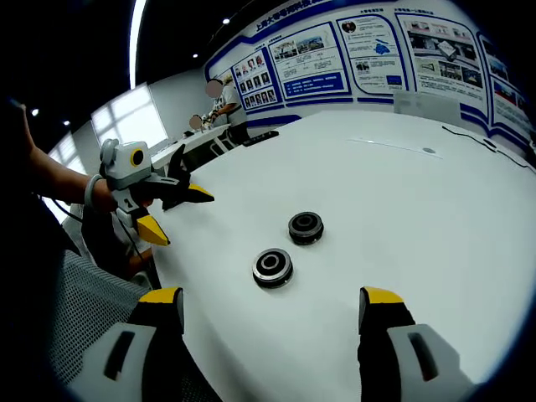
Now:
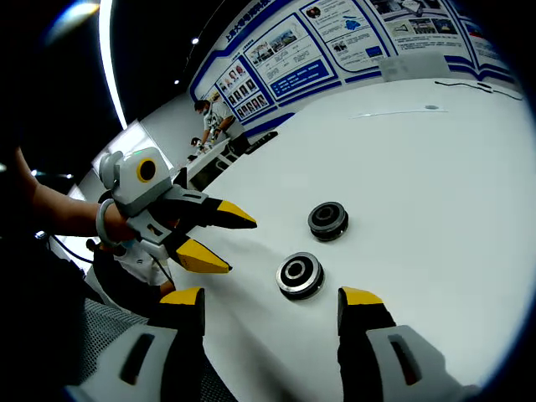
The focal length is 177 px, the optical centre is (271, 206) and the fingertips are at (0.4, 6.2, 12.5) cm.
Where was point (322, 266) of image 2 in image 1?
[292, 264]
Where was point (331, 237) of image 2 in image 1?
[305, 242]
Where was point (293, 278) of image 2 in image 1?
[267, 268]
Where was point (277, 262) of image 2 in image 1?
[255, 252]
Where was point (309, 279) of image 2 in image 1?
[280, 272]
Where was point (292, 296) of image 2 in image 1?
[263, 284]
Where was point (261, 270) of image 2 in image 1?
[239, 256]
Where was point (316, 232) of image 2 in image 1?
[294, 235]
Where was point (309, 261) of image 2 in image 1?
[283, 257]
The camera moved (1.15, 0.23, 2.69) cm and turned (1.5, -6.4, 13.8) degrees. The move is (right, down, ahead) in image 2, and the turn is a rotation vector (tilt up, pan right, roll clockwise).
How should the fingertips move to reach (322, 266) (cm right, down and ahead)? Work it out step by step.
In image 1: (292, 264)
Lens distortion: small
With the camera's turn undone = (292, 264) rotated by (-1.5, 6.4, -13.8) degrees = (327, 261)
Disparity in x = 327 − 322 = 5 px, too small to triangulate
Depth ≈ 14.4 cm
Right of the camera ≈ 4.4 cm
Down from the camera ≈ 5.2 cm
From the fingertips = (right, down, depth) − fingertips = (4.4, 5.2, 14.4) − (0.4, 6.2, 12.5) = (4.0, -1.0, 1.9) cm
Between the fingers? no
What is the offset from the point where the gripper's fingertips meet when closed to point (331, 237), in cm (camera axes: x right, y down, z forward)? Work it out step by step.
In image 1: (305, 242)
Lens distortion: small
With the camera's turn undone = (305, 242) rotated by (-1.5, 6.4, -13.8) degrees = (335, 236)
Disparity in x = 335 − 331 = 4 px, too small to triangulate
Depth ≈ 16.8 cm
Right of the camera ≈ 6.0 cm
Down from the camera ≈ 3.1 cm
From the fingertips = (right, down, depth) − fingertips = (6.0, 3.1, 16.8) − (0.4, 6.2, 12.5) = (5.6, -3.1, 4.3) cm
Between the fingers? no
